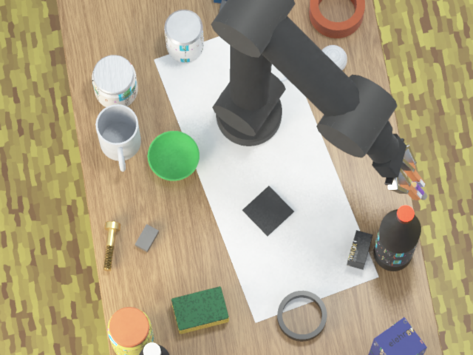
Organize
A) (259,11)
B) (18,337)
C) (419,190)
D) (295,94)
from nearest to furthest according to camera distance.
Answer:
(259,11) < (419,190) < (295,94) < (18,337)

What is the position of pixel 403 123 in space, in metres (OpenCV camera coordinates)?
(0.406, -0.130, 4.685)

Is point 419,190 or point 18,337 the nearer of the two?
point 419,190

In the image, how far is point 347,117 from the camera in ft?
10.86

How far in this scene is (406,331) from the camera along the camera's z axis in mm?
3470

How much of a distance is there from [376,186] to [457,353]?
0.90 m

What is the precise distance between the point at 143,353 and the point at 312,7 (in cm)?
80.8

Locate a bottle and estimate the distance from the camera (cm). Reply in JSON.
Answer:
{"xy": [397, 239], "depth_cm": 351.6}

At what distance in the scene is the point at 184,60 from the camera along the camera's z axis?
3.81 meters

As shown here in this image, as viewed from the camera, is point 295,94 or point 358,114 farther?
point 295,94

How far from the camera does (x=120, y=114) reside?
3.74 metres

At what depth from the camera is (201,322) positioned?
3650 mm

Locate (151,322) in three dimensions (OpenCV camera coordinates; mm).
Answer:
(-163, 276, 3692)

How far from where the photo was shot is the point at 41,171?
4657 millimetres

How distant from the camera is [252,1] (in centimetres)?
319.4

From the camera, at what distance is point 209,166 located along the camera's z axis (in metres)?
3.77

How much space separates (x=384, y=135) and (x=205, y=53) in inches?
23.15

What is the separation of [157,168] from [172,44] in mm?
243

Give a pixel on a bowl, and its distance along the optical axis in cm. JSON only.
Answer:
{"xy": [173, 155], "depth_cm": 377.4}
